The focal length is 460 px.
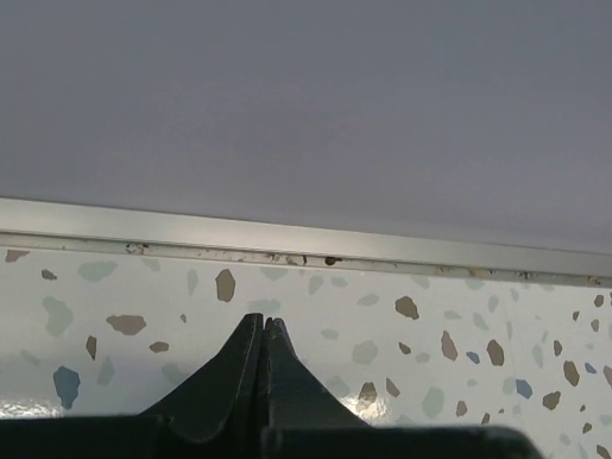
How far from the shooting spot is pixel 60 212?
0.879ft

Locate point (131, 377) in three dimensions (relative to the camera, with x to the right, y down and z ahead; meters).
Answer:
(-0.096, 0.081, 0.248)

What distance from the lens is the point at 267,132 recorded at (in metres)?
0.212

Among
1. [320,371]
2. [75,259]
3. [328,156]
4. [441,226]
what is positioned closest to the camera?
[328,156]

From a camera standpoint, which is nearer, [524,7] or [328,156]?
[524,7]

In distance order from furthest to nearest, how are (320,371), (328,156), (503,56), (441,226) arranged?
(441,226), (320,371), (328,156), (503,56)

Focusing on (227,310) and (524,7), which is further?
(227,310)

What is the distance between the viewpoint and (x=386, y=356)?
0.306 metres

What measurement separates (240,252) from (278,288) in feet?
0.111

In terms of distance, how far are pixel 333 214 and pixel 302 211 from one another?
0.070 feet

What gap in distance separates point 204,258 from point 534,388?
25.6 centimetres

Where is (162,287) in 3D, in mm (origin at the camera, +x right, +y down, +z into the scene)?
(-85, 34, 270)

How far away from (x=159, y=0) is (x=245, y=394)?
0.378 ft

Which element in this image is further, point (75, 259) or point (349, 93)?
point (75, 259)

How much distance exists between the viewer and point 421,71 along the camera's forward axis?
17.5 centimetres

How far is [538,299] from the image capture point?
1.209 feet

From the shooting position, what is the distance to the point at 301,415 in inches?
2.86

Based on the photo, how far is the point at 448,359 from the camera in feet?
1.056

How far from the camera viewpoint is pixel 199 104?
0.615ft

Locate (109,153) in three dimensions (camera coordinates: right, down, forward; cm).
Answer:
(-9.5, -3.6, 22.1)

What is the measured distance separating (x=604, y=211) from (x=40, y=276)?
14.24 inches

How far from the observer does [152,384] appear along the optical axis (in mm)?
250

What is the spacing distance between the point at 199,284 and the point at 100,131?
11.2 cm
